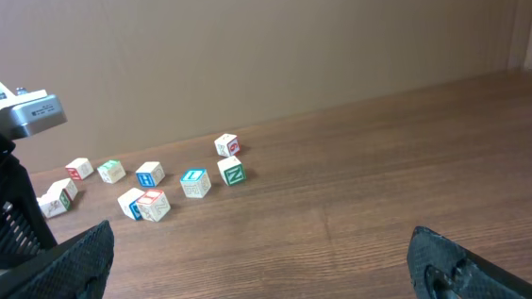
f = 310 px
**Question:** Which direction, left or right, in the camera's frame, would you tell someone to slide the pale wooden cube at pixel (x=154, y=205) so it sits level with the gripper side to side?
**Answer:** right

**Question:** Suppose the airplane cube at pixel (x=195, y=184) was the goal and the gripper had been traveling to the right as the camera sees it. Has it overshot or stopped short?
**Answer:** overshot

**Question:** In the camera's view, would moving the gripper a little to the left bring it sideways nearer to the pale wooden cube at pixel (x=154, y=205)?
**Answer:** yes

